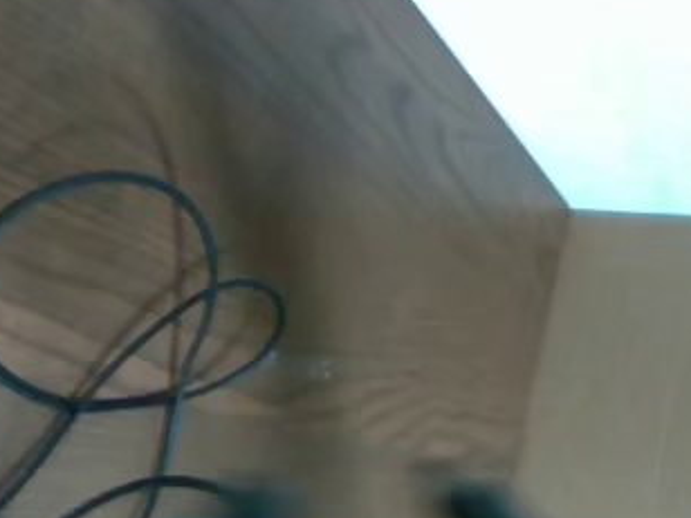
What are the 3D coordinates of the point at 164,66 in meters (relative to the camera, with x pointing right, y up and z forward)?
(-0.096, 0.103, 0.393)

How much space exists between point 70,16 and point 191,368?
0.665 ft

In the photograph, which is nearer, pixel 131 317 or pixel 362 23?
pixel 131 317

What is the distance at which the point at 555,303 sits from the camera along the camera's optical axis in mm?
951

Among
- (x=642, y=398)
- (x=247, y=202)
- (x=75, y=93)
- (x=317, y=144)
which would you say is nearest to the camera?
(x=75, y=93)

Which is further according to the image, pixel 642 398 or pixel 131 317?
pixel 642 398

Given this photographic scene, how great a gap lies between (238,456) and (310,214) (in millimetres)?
170

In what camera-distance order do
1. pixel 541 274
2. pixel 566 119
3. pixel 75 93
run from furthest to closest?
1. pixel 541 274
2. pixel 566 119
3. pixel 75 93

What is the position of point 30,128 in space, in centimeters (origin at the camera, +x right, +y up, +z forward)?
(-14.3, 5.9, 33.4)

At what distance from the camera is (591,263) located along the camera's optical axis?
0.944 m

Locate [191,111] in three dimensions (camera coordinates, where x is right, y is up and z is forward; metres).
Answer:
(-0.086, 0.083, 0.411)

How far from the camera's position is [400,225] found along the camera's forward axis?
612mm

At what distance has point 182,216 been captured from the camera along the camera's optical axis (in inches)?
16.32

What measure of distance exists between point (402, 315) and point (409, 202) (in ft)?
0.318

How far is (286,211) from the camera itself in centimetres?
49.0

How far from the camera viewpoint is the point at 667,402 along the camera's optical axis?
0.842m

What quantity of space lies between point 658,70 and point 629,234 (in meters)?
0.366

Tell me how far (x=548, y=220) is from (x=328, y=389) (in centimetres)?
47.1

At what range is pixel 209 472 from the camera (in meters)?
0.455

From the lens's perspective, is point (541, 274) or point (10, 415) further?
point (541, 274)

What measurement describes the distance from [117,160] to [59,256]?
0.190 feet

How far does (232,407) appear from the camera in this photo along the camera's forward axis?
0.466 metres

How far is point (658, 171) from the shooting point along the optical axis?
796 mm
